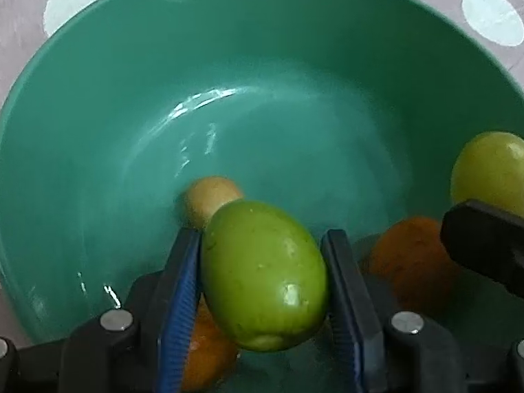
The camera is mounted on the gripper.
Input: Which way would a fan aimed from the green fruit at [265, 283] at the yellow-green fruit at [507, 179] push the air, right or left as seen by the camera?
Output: right
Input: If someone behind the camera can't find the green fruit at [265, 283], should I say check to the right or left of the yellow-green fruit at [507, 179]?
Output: left
